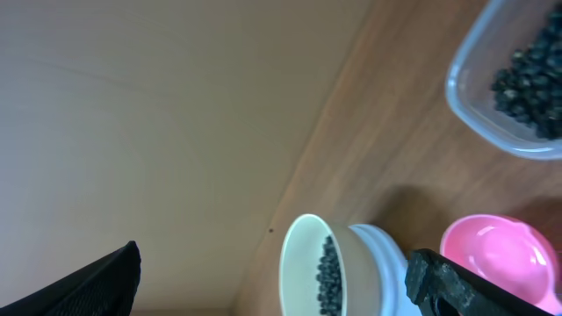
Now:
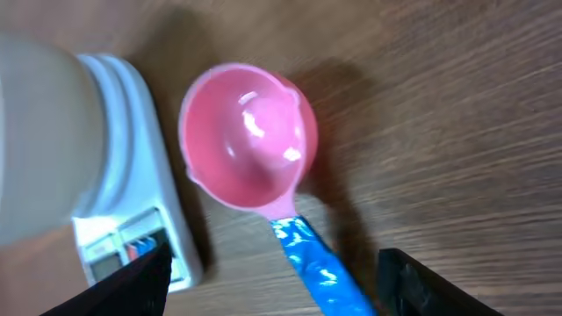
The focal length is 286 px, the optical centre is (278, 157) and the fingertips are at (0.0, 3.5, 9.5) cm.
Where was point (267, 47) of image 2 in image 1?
[481, 199]
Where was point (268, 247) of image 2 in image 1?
out of view
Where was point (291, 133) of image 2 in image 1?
[528, 252]
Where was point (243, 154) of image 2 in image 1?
[492, 274]
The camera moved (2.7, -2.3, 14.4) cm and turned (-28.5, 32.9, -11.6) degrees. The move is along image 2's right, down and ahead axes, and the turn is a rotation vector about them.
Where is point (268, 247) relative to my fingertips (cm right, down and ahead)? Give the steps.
Same point in image 1: out of view, so can't triangulate
Depth by eye ≈ 17.8 cm
Right of the camera = (x - centre x) × depth / focal length = (268 - 278) × 17.8 / 286 = -0.6 cm
Down from the camera = (y - centre y) × depth / focal length = (247 - 157) × 17.8 / 286 = 5.6 cm
Offset = (right, down, depth) - fingertips = (-0.6, 5.6, 17.8) - (0.0, 3.5, 9.5) = (-0.6, 2.1, 8.3) cm
Between the fingers? no
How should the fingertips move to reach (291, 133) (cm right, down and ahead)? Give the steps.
Same point in image 1: (528, 252)
Lens distortion: small, but the parallax is too slight for a reliable depth
Depth by eye ≈ 15.7 cm
Right of the camera = (x - centre x) × depth / focal length = (291 - 278) × 15.7 / 286 = 0.7 cm
Down from the camera = (y - centre y) × depth / focal length = (133 - 157) × 15.7 / 286 = -1.3 cm
Offset = (right, down, depth) - fingertips = (0.7, -1.3, 15.7) - (0.0, 3.5, 9.5) = (0.7, -4.8, 6.2) cm
Between the fingers? no
